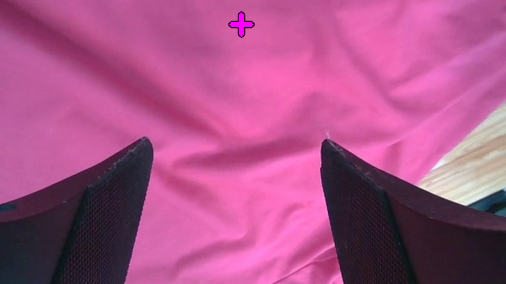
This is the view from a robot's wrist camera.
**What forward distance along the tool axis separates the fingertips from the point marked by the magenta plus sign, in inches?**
3.6 in.

